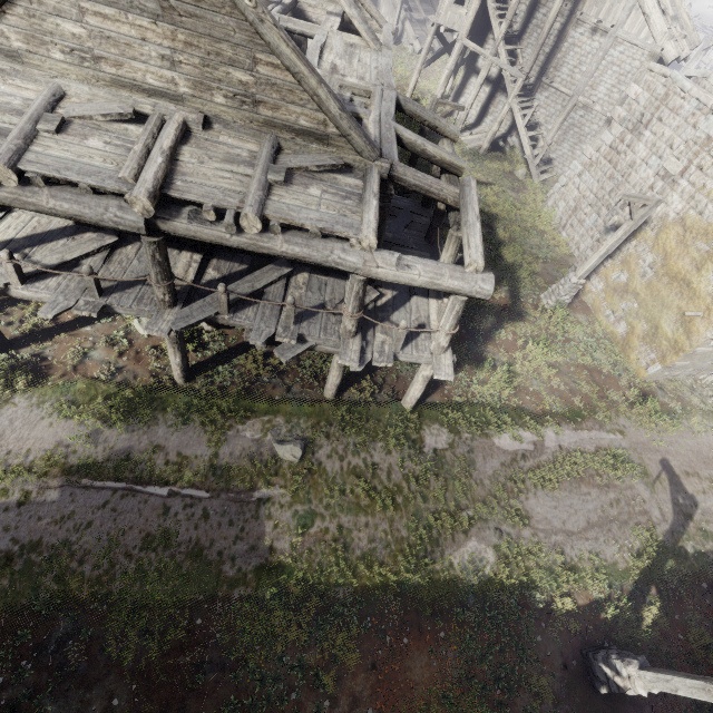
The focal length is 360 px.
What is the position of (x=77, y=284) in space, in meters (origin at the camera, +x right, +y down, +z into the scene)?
(-6.25, -1.61, 7.99)

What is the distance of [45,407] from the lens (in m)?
8.89

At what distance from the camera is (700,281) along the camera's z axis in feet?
38.6

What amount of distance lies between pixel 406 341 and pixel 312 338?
8.08 ft

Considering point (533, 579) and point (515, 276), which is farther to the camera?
point (515, 276)

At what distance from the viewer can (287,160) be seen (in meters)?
7.47

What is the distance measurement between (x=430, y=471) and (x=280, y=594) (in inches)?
190

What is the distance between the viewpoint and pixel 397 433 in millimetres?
10383

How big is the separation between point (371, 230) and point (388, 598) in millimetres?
8252

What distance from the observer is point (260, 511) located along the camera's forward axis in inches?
340

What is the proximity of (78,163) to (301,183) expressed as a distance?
3949mm

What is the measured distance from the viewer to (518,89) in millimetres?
20672

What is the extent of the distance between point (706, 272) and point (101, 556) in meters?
18.6

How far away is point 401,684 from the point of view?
24.5 ft

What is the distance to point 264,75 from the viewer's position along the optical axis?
22.4 feet

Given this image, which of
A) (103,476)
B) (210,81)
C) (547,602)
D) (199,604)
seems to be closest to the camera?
(210,81)

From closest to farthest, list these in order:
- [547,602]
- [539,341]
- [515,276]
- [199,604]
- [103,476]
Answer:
[199,604]
[103,476]
[547,602]
[539,341]
[515,276]

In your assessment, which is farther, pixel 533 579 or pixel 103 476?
pixel 533 579

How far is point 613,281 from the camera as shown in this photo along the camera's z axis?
48.1 ft

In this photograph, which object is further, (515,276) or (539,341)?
(515,276)

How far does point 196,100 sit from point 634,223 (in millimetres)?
13741

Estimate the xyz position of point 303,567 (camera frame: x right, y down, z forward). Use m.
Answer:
(-1.22, 4.86, 8.20)

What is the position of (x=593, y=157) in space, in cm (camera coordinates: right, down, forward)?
(1128, -947, 1698)
